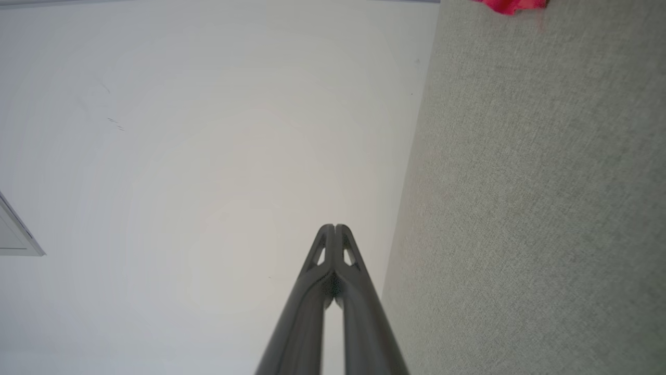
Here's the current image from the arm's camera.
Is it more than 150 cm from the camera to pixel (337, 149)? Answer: No.
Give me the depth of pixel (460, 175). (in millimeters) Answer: 244
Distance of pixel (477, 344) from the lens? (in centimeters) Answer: 21.3
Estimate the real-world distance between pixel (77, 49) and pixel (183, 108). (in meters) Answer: 0.222
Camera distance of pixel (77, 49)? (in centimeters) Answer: 48.3
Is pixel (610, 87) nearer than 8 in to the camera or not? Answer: Yes.
